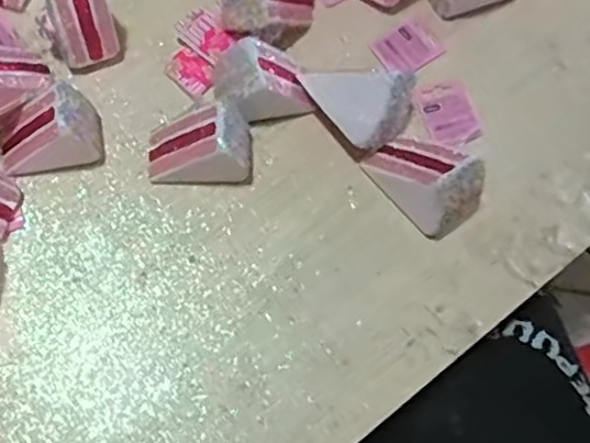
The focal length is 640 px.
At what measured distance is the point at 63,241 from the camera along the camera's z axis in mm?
535

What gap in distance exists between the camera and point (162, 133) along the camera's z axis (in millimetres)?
565

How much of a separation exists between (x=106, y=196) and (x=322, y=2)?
11.40 inches

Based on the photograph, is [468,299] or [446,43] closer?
[468,299]

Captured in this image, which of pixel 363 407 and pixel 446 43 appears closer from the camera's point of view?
pixel 363 407

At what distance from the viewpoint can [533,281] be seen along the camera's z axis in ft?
1.92

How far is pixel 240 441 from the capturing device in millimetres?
506

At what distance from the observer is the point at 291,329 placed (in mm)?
543

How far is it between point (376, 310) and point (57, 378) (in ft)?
0.89

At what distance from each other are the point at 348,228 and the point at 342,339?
0.318 ft

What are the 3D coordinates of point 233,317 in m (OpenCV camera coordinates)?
(-0.054, 0.080, 0.542)

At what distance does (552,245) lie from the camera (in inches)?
23.40

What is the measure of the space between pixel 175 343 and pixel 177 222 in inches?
4.17

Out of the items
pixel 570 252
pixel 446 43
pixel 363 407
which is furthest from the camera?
pixel 446 43

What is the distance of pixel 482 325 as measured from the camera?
56.4cm

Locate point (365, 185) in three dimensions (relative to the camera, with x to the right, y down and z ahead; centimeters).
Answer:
(5.7, -3.2, 59.3)

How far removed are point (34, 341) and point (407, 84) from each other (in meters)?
0.38

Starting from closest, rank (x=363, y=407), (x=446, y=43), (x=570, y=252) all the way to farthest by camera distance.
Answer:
(x=363, y=407) < (x=570, y=252) < (x=446, y=43)

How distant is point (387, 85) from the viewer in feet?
1.80

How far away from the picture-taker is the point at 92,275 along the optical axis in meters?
0.53

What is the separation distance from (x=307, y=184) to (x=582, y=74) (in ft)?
0.97

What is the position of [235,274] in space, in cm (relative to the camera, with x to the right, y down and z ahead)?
(-5.4, 4.5, 55.3)

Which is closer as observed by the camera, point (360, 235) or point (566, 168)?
point (360, 235)
